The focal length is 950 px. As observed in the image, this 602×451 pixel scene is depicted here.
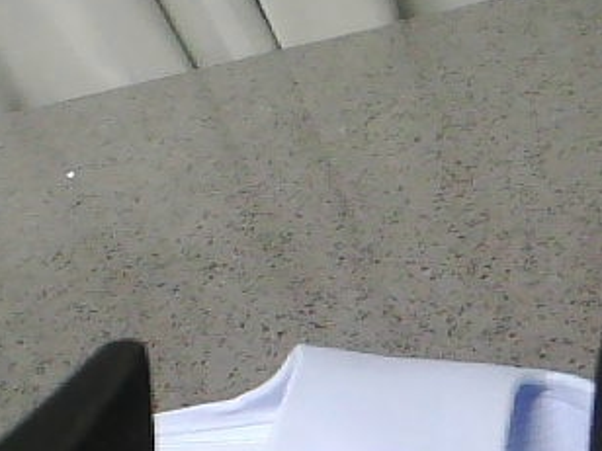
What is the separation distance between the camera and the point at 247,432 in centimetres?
36.8

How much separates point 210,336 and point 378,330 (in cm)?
8.8

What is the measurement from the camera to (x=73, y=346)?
19.90 inches

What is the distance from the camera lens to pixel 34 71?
79.7 cm

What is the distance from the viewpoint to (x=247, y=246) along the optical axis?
516mm

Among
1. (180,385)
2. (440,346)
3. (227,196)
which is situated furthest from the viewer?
(227,196)

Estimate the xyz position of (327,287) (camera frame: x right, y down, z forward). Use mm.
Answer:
(13, 30, 461)

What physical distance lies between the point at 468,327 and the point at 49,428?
0.324m

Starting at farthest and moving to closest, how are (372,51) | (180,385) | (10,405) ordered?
1. (372,51)
2. (10,405)
3. (180,385)

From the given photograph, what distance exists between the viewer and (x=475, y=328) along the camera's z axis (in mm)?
401

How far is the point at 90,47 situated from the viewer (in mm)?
754

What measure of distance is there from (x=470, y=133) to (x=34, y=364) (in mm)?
257

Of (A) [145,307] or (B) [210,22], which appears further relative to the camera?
(B) [210,22]

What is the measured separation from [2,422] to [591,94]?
34.0 centimetres

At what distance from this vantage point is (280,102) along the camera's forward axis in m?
0.638

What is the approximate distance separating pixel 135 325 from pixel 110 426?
0.407 m

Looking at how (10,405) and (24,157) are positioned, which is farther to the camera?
(24,157)

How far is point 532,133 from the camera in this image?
0.496m

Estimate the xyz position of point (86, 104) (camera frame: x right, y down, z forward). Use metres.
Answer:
(-0.167, -0.096, 0.761)

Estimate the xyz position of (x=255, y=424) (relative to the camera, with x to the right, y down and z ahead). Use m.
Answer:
(-0.017, 0.074, 0.368)

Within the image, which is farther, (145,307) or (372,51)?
(372,51)

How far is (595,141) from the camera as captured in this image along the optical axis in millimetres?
470
